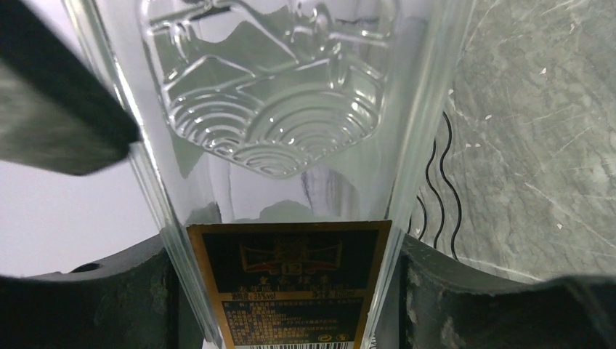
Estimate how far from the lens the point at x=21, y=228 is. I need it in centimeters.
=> 56.1 cm
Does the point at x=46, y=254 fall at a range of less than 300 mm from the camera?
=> nope
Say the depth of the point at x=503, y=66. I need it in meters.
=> 0.313 m
